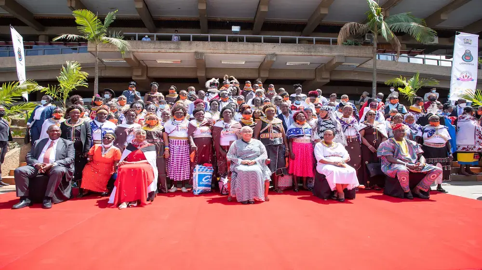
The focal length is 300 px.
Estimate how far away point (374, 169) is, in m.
5.71
